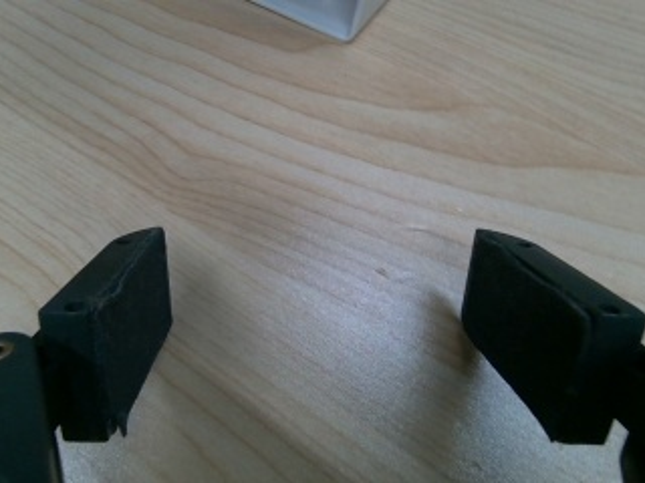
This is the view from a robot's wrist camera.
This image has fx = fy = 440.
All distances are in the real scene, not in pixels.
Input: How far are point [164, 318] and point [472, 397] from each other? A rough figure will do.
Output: Around 0.07m, point to point.
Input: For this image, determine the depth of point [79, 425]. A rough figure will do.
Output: Roughly 0.06m.
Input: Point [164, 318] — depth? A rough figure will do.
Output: The camera is 0.09m from point [164, 318].
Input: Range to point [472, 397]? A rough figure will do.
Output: About 0.10m from the camera.
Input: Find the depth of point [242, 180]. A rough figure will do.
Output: Close to 0.12m.
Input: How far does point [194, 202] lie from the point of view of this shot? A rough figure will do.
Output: Close to 0.12m.
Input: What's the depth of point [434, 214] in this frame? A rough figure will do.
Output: 0.12m, roughly.
